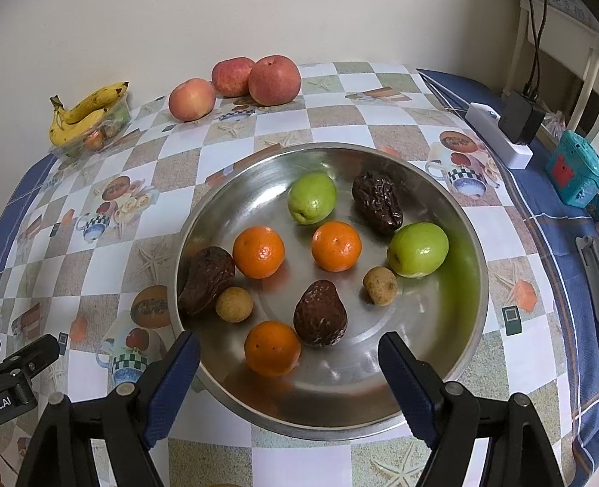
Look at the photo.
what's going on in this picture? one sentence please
a gripper's dark fingers reach in over a round metal pan holding assorted fruit, on a table with a checkered, patterned cloth and more fruit near the wall.
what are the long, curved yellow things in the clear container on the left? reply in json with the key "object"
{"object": "bananas"}
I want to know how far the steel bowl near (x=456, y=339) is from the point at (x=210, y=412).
178mm
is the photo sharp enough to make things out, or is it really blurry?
it's fairly sharp and clear, with enough light to see everything on the table.
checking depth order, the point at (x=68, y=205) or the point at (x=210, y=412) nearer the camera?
the point at (x=210, y=412)
